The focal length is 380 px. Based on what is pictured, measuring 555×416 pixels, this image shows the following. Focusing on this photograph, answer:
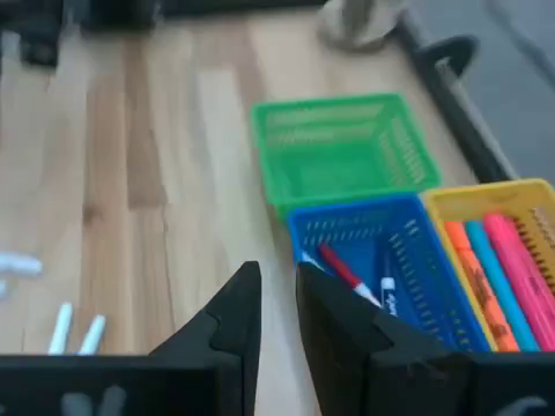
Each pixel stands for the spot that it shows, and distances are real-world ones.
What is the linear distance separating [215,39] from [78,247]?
1.044 feet

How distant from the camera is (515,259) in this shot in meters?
0.341

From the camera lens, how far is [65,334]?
28.5cm

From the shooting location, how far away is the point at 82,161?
14.70 inches

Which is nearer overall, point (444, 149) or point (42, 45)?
point (42, 45)

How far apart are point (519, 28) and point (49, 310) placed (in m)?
2.458

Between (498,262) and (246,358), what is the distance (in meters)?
0.343

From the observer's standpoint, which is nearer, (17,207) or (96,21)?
(17,207)

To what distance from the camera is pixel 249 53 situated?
0.479 metres

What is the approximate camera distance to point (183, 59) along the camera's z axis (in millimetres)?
462

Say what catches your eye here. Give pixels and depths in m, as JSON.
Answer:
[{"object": "green basket", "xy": [345, 150], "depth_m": 0.414}, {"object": "yellow basket", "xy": [534, 202], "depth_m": 0.349}, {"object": "blue basket", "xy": [378, 272], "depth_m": 0.346}]

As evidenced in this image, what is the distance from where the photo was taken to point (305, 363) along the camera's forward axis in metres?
0.303

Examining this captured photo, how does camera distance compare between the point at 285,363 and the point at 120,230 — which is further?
the point at 120,230

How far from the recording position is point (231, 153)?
0.398 metres

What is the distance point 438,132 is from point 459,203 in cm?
13.0

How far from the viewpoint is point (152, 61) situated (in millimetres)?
456

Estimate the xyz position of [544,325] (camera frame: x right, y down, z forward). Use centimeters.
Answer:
(21.0, 9.3, 31.5)

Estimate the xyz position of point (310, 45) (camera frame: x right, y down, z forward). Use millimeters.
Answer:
(42, -212, 497)
